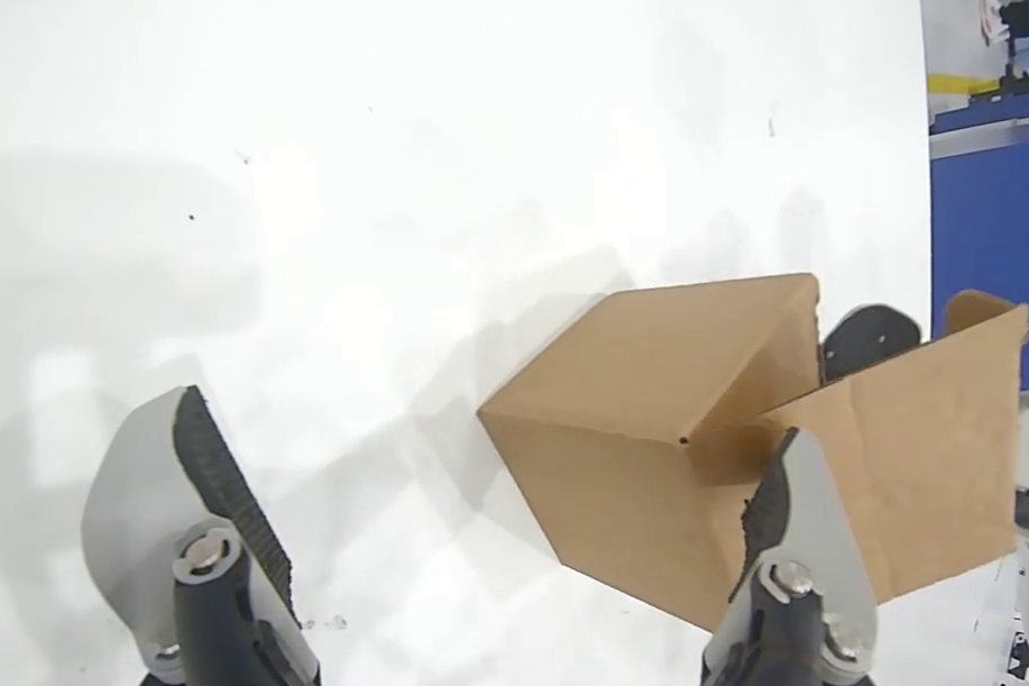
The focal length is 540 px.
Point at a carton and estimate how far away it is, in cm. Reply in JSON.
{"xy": [635, 445], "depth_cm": 13.1}
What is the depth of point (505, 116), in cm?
17.8
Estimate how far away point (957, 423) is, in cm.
12.5
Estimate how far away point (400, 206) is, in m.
0.158
